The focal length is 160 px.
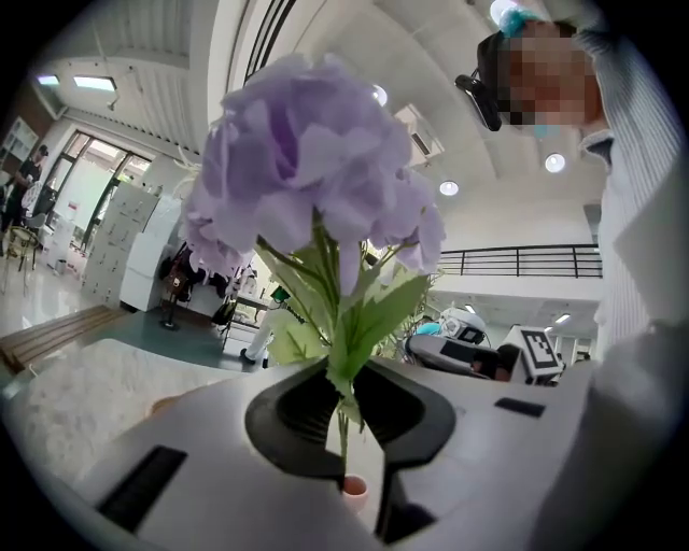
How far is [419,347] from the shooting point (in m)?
0.17

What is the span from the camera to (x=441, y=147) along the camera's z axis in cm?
306.0

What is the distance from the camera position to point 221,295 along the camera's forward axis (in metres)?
2.20
